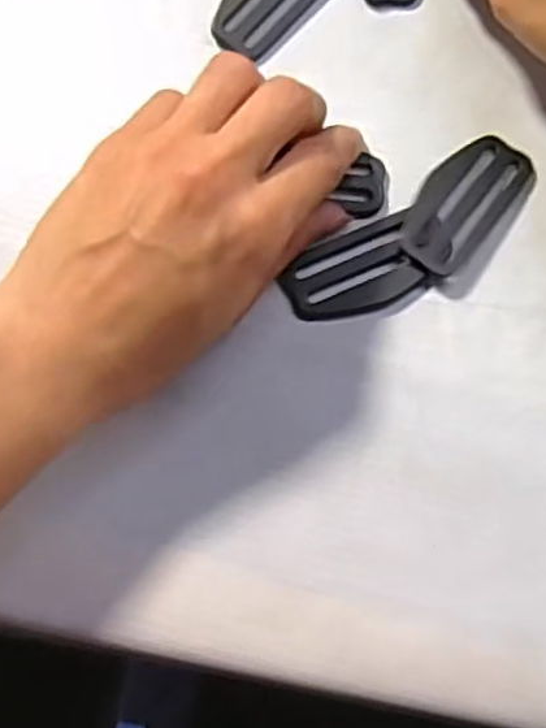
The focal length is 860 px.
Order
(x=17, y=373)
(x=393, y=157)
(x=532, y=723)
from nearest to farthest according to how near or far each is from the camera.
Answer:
(x=17, y=373)
(x=532, y=723)
(x=393, y=157)

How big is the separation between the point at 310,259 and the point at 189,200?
0.071 meters

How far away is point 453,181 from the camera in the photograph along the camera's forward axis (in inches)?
12.14

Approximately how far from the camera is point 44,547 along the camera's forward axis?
288mm

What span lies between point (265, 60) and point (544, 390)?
157 mm

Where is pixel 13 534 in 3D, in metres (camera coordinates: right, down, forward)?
(-0.087, 0.057, 0.289)

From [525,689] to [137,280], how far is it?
0.176 m

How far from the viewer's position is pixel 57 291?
243mm

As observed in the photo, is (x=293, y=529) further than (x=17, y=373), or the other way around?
(x=293, y=529)

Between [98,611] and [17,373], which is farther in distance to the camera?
[98,611]

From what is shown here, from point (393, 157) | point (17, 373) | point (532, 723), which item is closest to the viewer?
point (17, 373)

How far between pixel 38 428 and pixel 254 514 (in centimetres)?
8.1

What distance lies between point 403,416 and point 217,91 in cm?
12.3

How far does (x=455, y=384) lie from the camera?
295 mm

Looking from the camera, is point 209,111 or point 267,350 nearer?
point 209,111

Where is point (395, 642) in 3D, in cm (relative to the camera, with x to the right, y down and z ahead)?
(3.9, 8.8, 27.8)

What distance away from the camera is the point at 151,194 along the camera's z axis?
0.794 ft

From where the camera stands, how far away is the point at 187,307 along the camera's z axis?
247 mm

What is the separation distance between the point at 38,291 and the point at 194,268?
45 mm

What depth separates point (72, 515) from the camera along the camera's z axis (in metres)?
0.290

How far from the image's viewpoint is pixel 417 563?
283 mm

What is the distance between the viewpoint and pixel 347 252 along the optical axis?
0.301 metres

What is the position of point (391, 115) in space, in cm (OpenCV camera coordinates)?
(4.4, -9.3, 31.6)
